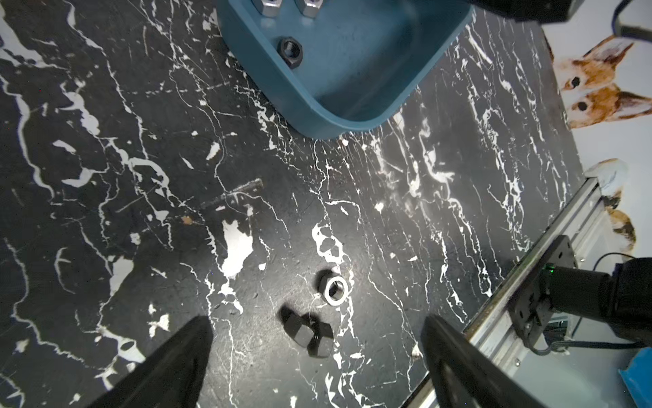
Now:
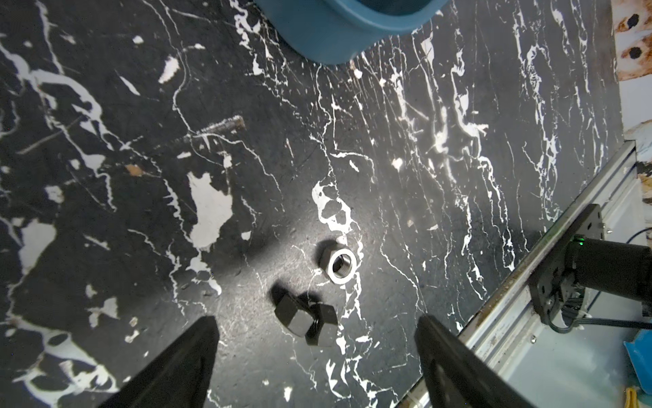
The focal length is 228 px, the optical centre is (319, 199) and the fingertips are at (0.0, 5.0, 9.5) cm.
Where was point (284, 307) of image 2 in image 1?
[290, 324]
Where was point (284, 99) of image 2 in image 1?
[291, 164]
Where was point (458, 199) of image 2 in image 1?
[433, 234]
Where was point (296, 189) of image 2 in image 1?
[299, 230]
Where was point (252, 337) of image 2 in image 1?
[265, 350]
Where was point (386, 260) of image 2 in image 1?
[373, 287]
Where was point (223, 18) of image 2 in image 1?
[250, 114]
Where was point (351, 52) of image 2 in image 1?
[338, 134]
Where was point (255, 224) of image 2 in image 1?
[269, 258]
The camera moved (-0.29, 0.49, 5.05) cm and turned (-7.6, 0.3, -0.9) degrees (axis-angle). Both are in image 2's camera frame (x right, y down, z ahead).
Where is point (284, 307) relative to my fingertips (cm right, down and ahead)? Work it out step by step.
Same point in image 1: (290, 324)
Lens distortion: small, but non-square pixels can throw off triangulation
Estimated depth ≈ 13.9 cm
Right of the camera ≈ -2.1 cm
Down from the camera ≈ 6.2 cm
Offset = (right, down, depth) − fingertips = (-2.1, 6.2, 13.9) − (0.0, 5.0, 9.5) = (-2.1, 1.2, 4.4) cm
If I closed now, would that point be between the fingertips? no
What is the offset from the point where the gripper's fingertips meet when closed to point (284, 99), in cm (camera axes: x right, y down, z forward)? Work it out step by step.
Same point in image 1: (291, 164)
Lens distortion: small, but non-square pixels can throw off triangulation
Estimated depth ≈ 14.9 cm
Right of the camera ≈ -2.3 cm
Down from the camera ≈ -6.1 cm
Offset = (right, down, depth) − fingertips = (-2.3, -6.1, 14.9) − (0.0, 5.0, 9.5) = (-2.3, -11.1, 5.4) cm
If I closed now, would that point be between the fingertips? no
